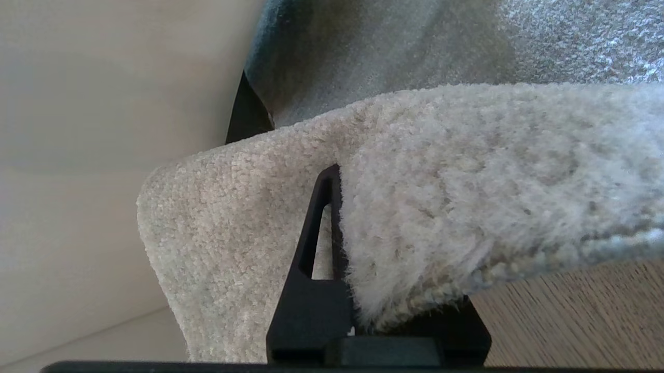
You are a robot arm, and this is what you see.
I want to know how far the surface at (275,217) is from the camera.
16.2 centimetres
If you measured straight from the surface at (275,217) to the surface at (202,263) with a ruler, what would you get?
5.1 centimetres
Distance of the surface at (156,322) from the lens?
68.9 centimetres
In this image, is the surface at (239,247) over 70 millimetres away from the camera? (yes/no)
Yes
